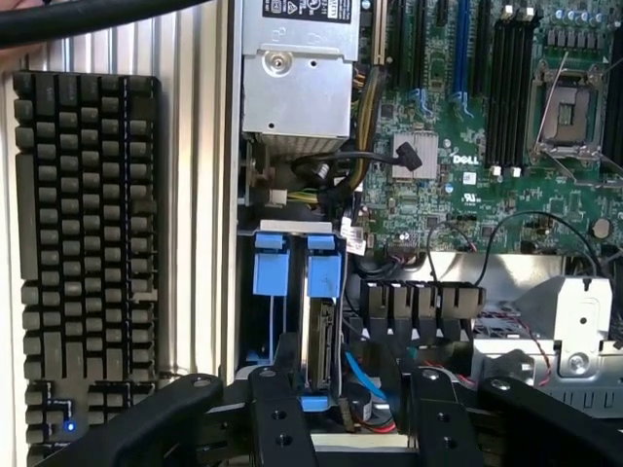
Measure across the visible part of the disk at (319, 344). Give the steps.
True span ≈ 6.1 cm
Edge pixels: (317, 389), (323, 300)
Apparent span = √((323 − 317)² + (389 − 300)²) = 89 px
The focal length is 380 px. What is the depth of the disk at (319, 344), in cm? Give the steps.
Distance = focal length × true span ÷ apparent span = 380 × 6.1 ÷ 89 = 26.0 cm
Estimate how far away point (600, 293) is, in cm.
31.7
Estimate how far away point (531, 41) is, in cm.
37.0
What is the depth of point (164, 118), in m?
0.37
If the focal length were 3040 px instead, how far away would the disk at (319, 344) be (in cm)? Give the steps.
Distance = focal length × true span ÷ apparent span = 3040 × 6.1 ÷ 89 = 208.4 cm
